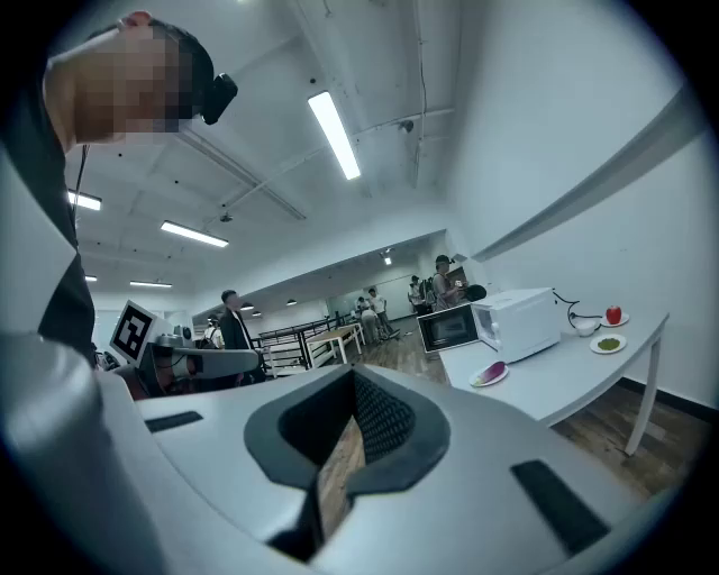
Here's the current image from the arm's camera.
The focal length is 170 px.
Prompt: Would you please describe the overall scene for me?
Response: This is a wide fisheye view of a large white room with strip lights on the ceiling and a wooden-looking floor. A white table on the right holds an open microwave and some plates of food, while a person with a blurred face leans in close on the left. Several other people are standing farther back in the room.

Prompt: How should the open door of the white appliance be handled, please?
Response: Push it gently until it closes.

Prompt: Which one is closer up, the surface at [281, 146] or the surface at [449, 167]?
Response: Looks like the surface at [281, 146].

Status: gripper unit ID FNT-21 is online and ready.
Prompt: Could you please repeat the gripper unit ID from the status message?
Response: FNT-21

Prompt: Find the difference in distance from the camera, the surface at [319, 203] versus the surface at [452, 350]. Round it.
Response: Depth difference is 2.6 meters.

Prompt: What's the camera's distance to the eggplant located at [491, 372]? Round it.
Response: 0.5 meters or so.

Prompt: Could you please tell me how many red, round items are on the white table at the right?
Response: There is one red, round item on the table.

